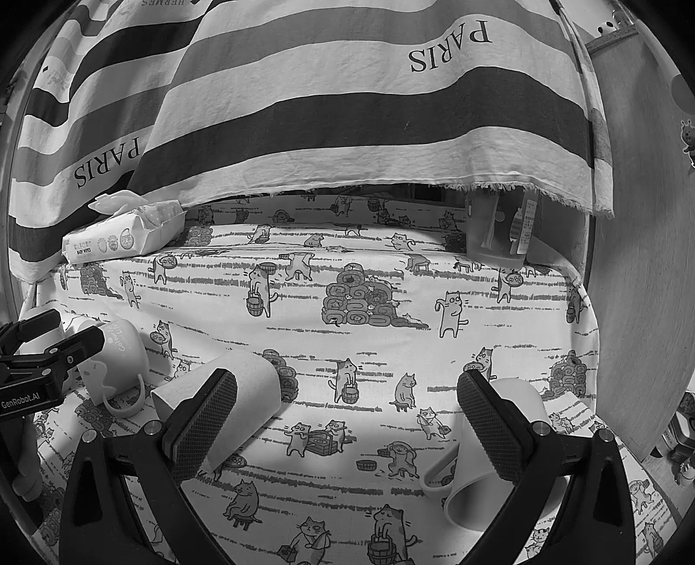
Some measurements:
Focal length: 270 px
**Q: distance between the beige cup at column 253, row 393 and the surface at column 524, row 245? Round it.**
12in

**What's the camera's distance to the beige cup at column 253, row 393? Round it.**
8in

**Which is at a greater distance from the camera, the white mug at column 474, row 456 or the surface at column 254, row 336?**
The surface at column 254, row 336

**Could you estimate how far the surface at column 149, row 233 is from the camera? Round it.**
10in

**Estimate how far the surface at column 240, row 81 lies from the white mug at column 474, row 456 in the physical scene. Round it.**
17in

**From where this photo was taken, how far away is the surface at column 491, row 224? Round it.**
9in

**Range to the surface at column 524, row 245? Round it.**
9in

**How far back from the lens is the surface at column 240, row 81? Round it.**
9in

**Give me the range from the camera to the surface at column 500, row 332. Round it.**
11in

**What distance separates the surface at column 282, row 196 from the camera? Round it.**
15in

